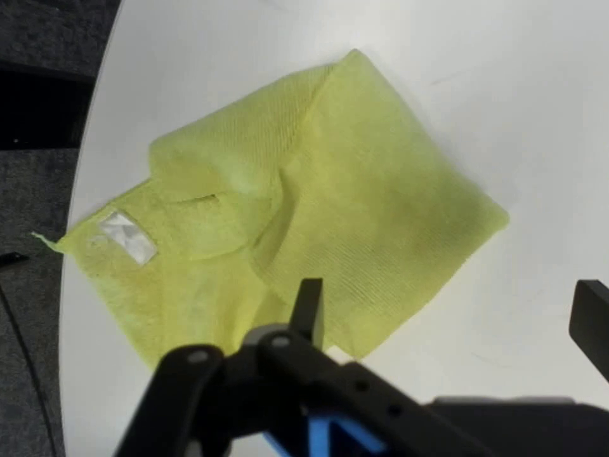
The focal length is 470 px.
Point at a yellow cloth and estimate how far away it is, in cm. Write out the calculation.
Pixel: (304, 186)
Endpoints: (182, 127), (378, 345)
Apparent span = √((378 − 182)² + (345 − 127)²) = 293 px
True span ≈ 15.4 cm
Distance from the camera = focal length × true span / apparent span = 470 × 15.4 / 293 = 24.7 cm
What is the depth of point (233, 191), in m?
0.255
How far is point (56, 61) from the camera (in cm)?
103.7
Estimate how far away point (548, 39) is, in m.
0.238
